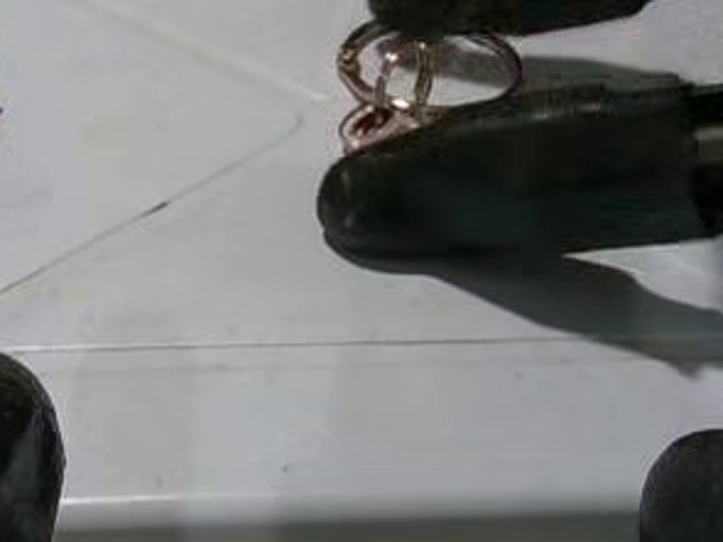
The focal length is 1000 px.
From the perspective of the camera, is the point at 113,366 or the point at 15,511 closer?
the point at 15,511

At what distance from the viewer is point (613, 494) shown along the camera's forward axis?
151 mm

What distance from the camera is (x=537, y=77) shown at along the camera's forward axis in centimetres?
23.3

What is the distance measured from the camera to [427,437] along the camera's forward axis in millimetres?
155

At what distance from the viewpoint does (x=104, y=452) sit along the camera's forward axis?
0.15 m

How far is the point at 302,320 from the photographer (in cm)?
17.1

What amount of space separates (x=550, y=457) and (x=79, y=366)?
0.08 m

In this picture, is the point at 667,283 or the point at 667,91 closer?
the point at 667,91

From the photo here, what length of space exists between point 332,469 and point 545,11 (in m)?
0.11

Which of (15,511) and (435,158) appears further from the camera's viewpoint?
(435,158)

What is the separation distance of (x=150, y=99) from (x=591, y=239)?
4.03 inches

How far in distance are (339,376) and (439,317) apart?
0.073ft

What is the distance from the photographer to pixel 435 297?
177mm

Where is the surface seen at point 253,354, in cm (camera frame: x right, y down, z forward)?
(-1.8, 1.4, 16.5)

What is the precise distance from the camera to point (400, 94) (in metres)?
0.22

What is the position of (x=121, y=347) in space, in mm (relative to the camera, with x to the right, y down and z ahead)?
(-40, 13, 164)

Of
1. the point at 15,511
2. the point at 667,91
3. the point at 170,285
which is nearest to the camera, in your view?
the point at 15,511

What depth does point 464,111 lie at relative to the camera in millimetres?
166

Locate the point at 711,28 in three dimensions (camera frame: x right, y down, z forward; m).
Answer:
(0.084, -0.057, 0.254)

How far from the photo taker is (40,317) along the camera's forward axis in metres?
0.17

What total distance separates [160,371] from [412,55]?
108 millimetres

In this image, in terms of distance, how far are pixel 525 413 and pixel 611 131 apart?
4.5 centimetres

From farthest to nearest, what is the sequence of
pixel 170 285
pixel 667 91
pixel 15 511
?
pixel 170 285, pixel 667 91, pixel 15 511
